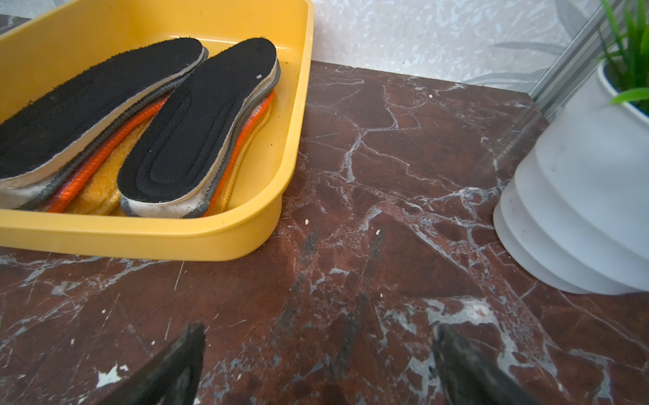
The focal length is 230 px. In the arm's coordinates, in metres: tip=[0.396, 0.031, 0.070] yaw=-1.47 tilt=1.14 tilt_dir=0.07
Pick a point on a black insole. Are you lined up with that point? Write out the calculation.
Black insole: at (172, 158)
Where the gripper would land if lowered straight down: (310, 354)
Gap right in the image ~ -0.110 m
Gap up in the image ~ 0.113 m
Image right, in the arm's axes = (cos(yaw), sin(yaw)) = (cos(-1.47), sin(-1.47)) = (0.101, -0.995)
Image up, in the arm's axes = (-sin(yaw), cos(yaw)) = (0.995, 0.101)
Move = gap right * image right + gap up * image up = -0.110 * (0.101, -0.995) + 0.113 * (0.995, 0.101) = (0.101, 0.121) m
Goal = tip + move = (0.396, 0.031) + (0.101, 0.121) = (0.497, 0.152) m
Length of the move = sqrt(0.101**2 + 0.121**2) = 0.158 m
Lined up (within 0.02 m)? 0.158 >= 0.02, so no
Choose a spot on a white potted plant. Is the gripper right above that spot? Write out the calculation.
White potted plant: at (571, 214)
Where the gripper would land if lowered straight down: (310, 354)
Gap right in the image ~ 0.155 m
Gap up in the image ~ 0.064 m
Image right, in the arm's axes = (cos(yaw), sin(yaw)) = (cos(-1.47), sin(-1.47)) = (0.101, -0.995)
Image up, in the arm's axes = (-sin(yaw), cos(yaw)) = (0.995, 0.101)
Move = gap right * image right + gap up * image up = 0.155 * (0.101, -0.995) + 0.064 * (0.995, 0.101) = (0.079, -0.148) m
Goal = tip + move = (0.396, 0.031) + (0.079, -0.148) = (0.475, -0.117) m
Length of the move = sqrt(0.079**2 + (-0.148)**2) = 0.168 m
Lined up (within 0.02 m)? 0.168 >= 0.02, so no
